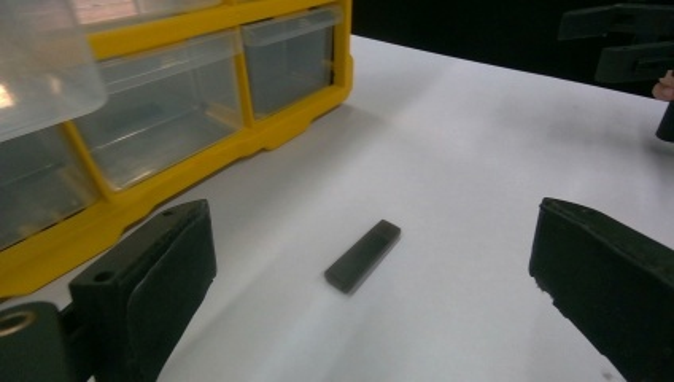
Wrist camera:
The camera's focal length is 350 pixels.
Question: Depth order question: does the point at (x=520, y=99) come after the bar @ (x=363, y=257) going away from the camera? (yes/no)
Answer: Yes

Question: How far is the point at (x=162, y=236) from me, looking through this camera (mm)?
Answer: Looks like 72 mm.

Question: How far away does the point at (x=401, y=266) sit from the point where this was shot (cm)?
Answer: I'd estimate 21.9 cm.

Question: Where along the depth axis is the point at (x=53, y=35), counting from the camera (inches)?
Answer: Maybe 4.1 in.

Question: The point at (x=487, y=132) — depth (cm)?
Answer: Looks like 35.3 cm.

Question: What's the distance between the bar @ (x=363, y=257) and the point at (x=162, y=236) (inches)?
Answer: Estimated: 6.1 in.

